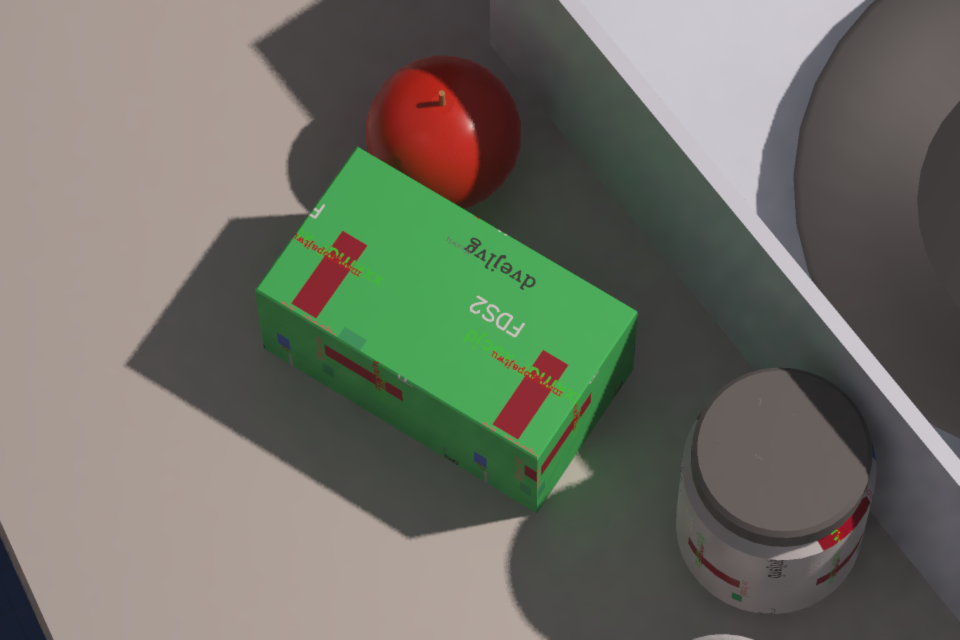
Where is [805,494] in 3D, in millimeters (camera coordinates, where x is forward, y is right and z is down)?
(1553, 124, 66)

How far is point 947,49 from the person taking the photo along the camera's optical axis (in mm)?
1711

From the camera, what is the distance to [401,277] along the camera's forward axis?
63.72 inches

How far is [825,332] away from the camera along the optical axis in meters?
1.56

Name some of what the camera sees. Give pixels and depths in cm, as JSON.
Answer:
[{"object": "box", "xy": [446, 328], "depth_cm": 161.0}]

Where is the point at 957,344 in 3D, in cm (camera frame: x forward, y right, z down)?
(166.4, 19.4, 1.0)

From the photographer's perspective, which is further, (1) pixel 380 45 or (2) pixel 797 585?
(1) pixel 380 45

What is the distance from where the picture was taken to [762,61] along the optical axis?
172.1 cm

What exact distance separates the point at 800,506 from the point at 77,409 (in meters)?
0.31

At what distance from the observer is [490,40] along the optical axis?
172.4 cm

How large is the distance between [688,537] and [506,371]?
0.10 metres

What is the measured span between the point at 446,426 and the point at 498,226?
0.11 m

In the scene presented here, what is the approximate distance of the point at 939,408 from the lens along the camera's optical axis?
164.3 cm

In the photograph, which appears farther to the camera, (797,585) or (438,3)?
(438,3)

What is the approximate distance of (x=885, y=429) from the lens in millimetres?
1566

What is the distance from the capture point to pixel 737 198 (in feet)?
5.15

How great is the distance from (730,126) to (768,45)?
41 mm
